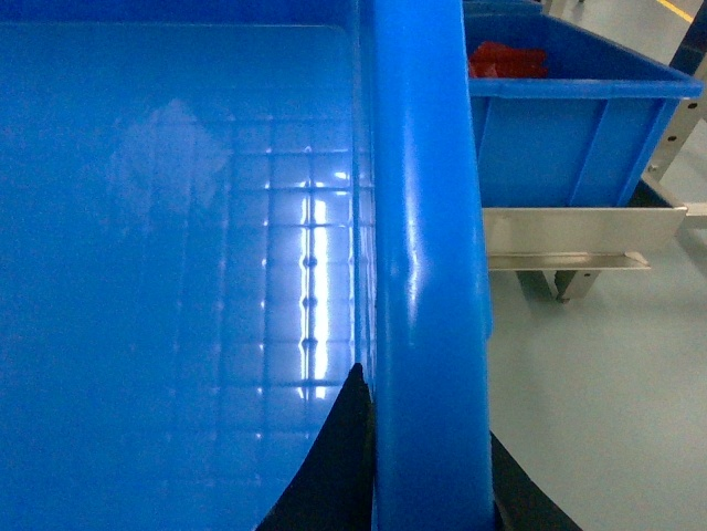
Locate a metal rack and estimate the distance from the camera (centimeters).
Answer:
(586,232), 63.3 centimeters

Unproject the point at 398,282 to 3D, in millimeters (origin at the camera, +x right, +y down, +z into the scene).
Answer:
(6, 1, 71)

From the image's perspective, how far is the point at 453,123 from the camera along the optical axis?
0.255 ft

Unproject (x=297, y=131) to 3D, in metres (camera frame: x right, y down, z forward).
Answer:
(-0.036, -0.080, 0.246)

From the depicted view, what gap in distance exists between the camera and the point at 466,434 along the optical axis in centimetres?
6.4

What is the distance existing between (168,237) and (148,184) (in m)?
0.034

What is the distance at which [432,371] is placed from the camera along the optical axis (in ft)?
0.220

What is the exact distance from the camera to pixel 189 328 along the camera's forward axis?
215 mm

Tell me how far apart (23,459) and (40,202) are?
0.424 feet

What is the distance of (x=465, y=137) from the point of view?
77 mm

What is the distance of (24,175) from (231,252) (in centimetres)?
12.6

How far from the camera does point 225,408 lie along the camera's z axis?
0.686 ft

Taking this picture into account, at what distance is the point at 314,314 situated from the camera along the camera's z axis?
22.1 cm

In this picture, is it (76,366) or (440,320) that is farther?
(76,366)

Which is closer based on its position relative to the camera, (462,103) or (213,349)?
(462,103)

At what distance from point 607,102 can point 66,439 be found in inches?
23.31

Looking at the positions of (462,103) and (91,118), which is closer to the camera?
(462,103)

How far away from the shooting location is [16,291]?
22.5cm
